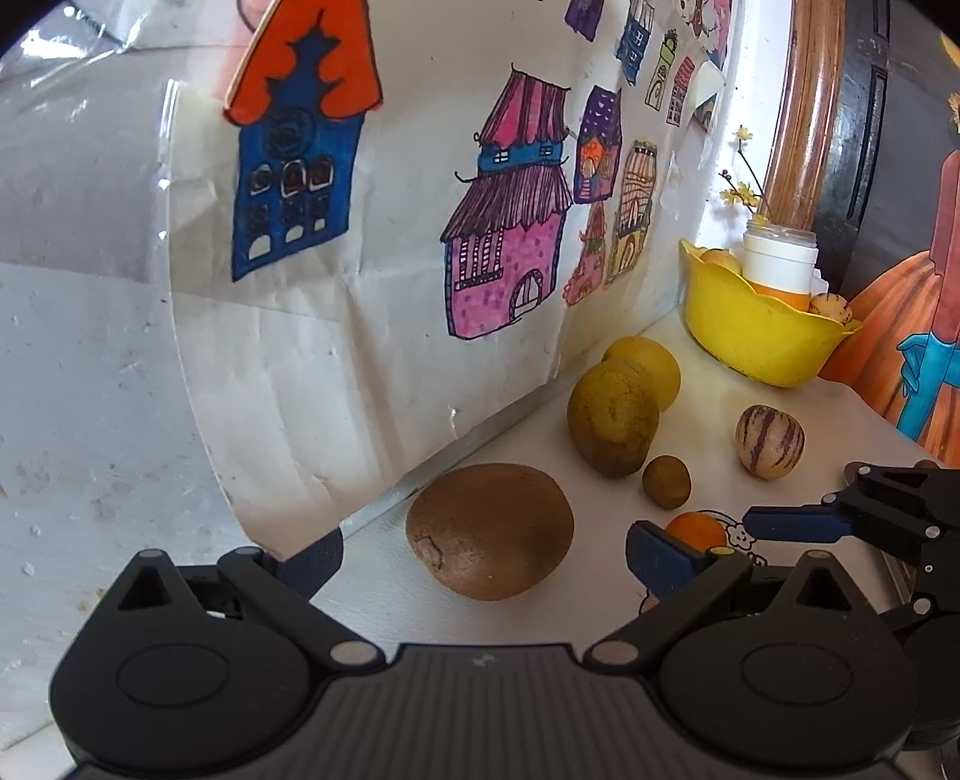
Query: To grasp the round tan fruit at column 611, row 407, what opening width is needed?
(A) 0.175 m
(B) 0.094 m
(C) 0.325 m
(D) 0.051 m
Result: D
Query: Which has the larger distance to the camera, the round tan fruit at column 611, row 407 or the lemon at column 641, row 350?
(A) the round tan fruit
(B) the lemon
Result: B
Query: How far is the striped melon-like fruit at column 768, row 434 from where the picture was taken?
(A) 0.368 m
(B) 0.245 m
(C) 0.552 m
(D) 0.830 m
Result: B
